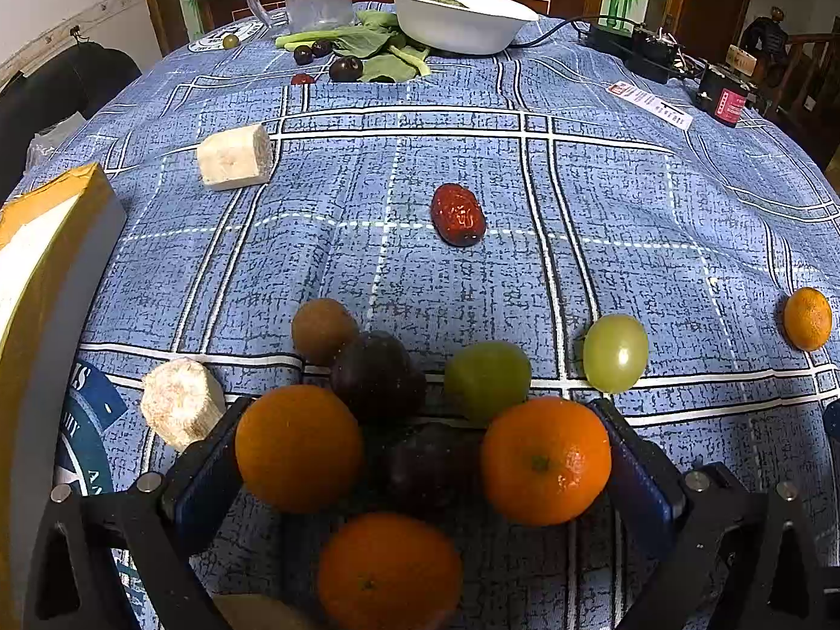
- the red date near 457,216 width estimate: 20 millimeters
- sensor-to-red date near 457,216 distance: 145 millimeters
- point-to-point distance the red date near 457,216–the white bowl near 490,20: 225 millimeters
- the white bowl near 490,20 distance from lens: 246 millimeters
